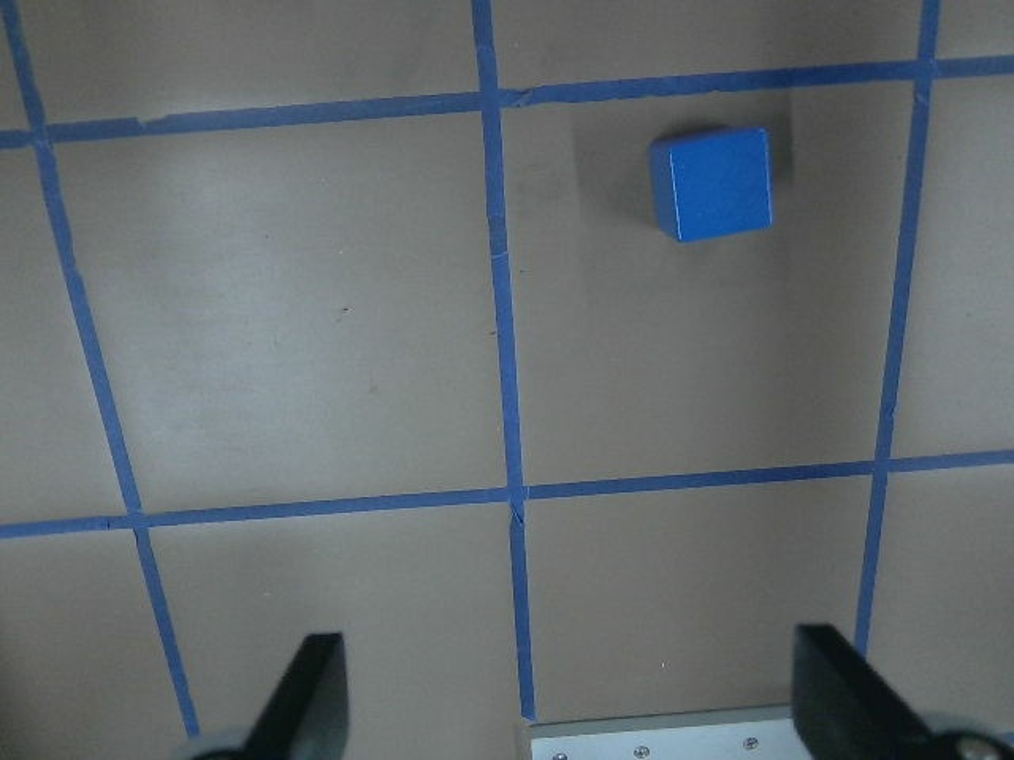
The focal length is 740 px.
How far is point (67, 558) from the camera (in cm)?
47.7
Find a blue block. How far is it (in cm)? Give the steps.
Position in the image: (713, 174)
Opposite edges: (706, 133), (719, 235)
Apparent size = sqrt((719 - 706)**2 + (235 - 133)**2) = 103 px
Actual size ~ 5.0 cm
Distance = focal length * actual size / apparent size = 740 * 5.0 / 103 = 35.9 cm
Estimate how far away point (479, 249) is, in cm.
42.1
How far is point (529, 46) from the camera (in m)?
0.387
